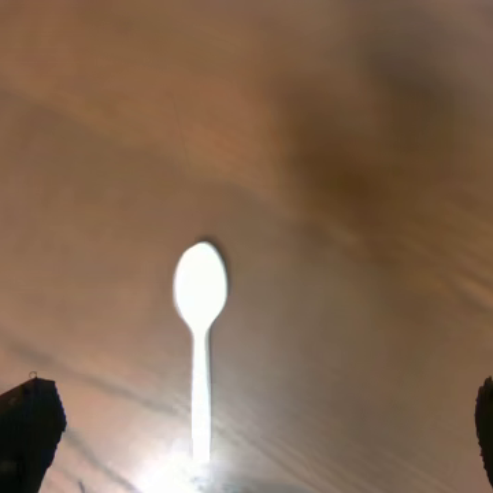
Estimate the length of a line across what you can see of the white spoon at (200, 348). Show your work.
Actual size ≈ 17.4 cm
Opposite edges: (200, 243), (200, 464)
Size in pixels = 464 - 243 = 221 px
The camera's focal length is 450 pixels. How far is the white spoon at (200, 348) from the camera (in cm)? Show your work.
Distance from the camera = focal length · actual size / size in pixels = 450 · 17.4 / 221 = 35.4 cm
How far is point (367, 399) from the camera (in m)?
0.349
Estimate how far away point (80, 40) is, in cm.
40.3
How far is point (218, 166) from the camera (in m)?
0.381
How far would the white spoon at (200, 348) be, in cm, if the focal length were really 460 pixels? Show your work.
Distance from the camera = focal length · actual size / size in pixels = 460 · 17.4 / 221 = 36.2 cm
